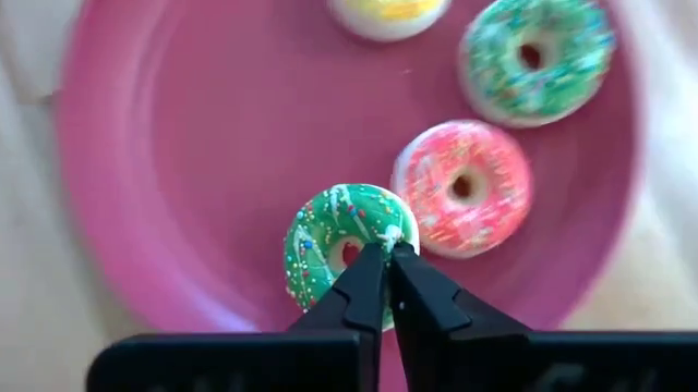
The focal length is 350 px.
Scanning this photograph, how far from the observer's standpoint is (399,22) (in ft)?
0.410

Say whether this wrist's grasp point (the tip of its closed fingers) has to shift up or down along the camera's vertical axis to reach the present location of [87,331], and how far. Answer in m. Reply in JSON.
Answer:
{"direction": "down", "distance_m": 0.031}

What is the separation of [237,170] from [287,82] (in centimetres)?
3.8

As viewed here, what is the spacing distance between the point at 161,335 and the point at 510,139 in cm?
13.3

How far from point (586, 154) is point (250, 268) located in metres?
0.131

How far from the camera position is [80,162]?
0.129m

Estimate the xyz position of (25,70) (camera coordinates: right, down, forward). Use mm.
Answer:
(-128, -49, 136)

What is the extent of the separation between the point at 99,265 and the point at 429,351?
0.124 meters

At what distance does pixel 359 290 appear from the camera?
73 mm

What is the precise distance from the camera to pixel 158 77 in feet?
0.432

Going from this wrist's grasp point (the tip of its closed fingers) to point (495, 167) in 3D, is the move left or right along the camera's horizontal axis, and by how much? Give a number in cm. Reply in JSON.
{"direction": "right", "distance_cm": 3.8}

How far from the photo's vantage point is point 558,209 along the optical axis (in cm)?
13.1

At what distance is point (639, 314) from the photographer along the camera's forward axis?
0.135 metres

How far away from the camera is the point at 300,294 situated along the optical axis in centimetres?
10.8

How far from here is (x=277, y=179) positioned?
12.9 cm

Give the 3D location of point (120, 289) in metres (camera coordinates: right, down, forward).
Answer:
(-0.084, 0.033, 0.125)

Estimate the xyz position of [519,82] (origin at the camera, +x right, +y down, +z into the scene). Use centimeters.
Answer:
(5.9, -4.1, 12.5)

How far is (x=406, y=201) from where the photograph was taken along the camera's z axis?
11.9 centimetres

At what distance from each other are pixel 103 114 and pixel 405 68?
0.114 meters

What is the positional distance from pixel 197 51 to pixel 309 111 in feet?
0.154

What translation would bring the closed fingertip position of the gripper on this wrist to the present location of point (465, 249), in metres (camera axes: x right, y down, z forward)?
(0.027, 0.000, 0.011)

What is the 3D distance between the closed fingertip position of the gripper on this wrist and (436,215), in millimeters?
23
